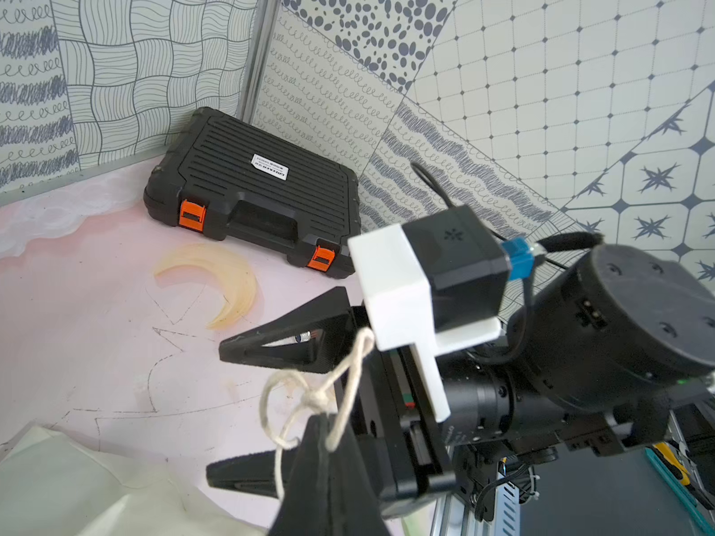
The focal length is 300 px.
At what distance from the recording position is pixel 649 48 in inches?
17.92

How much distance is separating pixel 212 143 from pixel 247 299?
0.927ft

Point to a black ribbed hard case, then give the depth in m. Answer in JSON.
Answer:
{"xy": [267, 186], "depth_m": 0.531}

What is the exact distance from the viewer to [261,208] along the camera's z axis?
50.6cm

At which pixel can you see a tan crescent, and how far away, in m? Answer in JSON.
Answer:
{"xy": [225, 282], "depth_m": 0.468}

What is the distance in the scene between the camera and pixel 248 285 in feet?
1.59

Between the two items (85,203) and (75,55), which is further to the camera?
(85,203)

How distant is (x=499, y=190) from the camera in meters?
0.63

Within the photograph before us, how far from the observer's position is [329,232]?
538 millimetres

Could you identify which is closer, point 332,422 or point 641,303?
point 332,422

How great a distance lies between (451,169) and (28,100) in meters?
0.69

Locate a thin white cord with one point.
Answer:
[303, 394]

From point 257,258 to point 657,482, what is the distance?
2.944 feet

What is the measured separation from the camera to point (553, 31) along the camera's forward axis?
48.2 centimetres

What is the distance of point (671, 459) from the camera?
2.360 ft

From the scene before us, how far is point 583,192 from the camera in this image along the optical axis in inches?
22.67

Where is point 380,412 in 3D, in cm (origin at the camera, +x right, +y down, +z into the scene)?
(1.0, 6.2, 14.1)

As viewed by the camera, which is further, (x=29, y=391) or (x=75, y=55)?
(x=75, y=55)

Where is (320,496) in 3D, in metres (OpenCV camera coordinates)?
(-0.008, 0.046, 0.065)

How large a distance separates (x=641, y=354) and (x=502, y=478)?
1.531 feet
